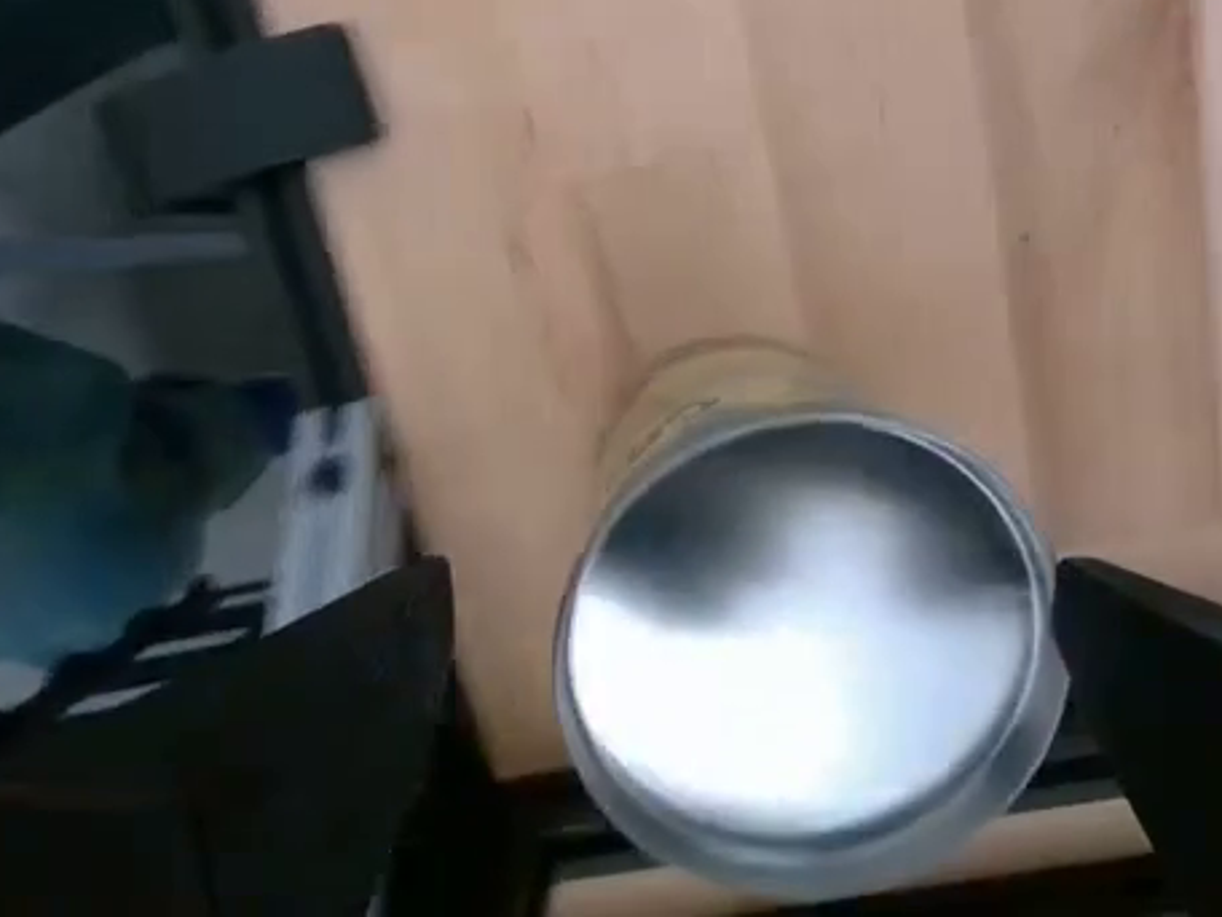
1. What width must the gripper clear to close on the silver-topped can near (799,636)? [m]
0.067m
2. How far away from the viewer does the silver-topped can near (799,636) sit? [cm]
11.6cm
